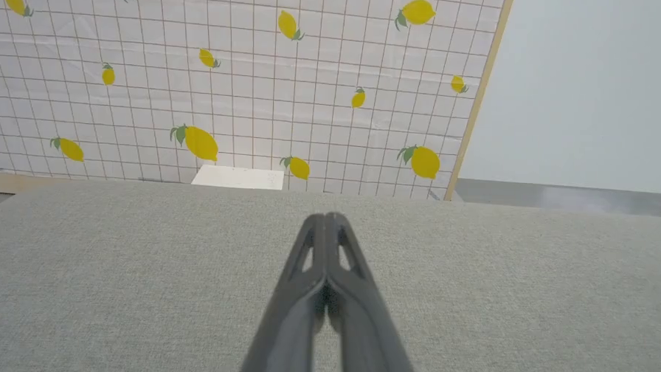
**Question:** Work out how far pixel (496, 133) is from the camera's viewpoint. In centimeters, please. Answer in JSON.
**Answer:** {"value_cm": 110.7}

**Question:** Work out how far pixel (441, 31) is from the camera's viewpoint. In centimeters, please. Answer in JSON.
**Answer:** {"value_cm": 82.5}

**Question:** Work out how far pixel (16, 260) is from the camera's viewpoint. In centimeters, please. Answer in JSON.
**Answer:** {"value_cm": 29.3}

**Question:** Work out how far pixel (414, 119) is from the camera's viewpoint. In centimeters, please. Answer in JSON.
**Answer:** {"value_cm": 91.7}

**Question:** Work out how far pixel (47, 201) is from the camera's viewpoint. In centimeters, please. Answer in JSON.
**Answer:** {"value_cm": 38.8}

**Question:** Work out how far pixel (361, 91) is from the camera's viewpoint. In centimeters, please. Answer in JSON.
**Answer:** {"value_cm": 87.6}

